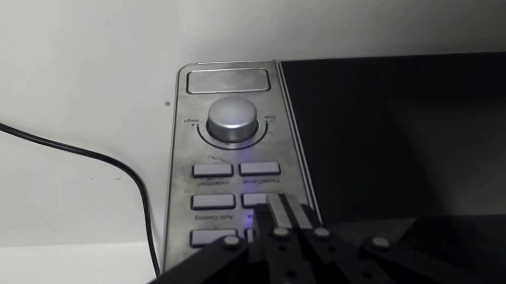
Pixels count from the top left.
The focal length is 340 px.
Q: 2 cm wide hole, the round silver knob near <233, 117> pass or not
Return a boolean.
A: False
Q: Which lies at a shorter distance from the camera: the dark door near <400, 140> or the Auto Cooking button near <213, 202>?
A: Auto Cooking button
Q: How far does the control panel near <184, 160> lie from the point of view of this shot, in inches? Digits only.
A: 8.0
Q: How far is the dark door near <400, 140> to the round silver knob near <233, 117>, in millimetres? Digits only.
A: 103
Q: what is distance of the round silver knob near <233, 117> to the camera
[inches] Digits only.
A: 8.3
